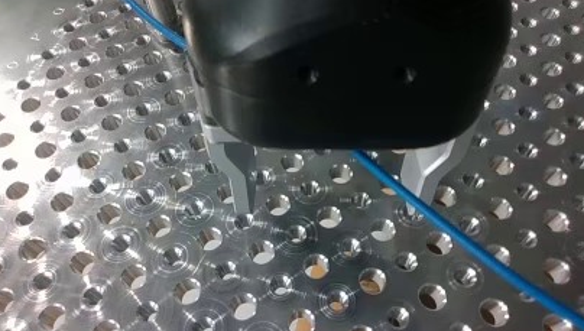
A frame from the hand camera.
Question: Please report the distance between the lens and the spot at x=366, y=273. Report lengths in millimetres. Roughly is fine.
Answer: The spot at x=366, y=273 sits about 152 mm away.

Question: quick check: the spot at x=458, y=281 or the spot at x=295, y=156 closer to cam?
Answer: It looks like the spot at x=458, y=281 is nearer.

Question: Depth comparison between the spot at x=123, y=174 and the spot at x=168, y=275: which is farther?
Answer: The spot at x=123, y=174.

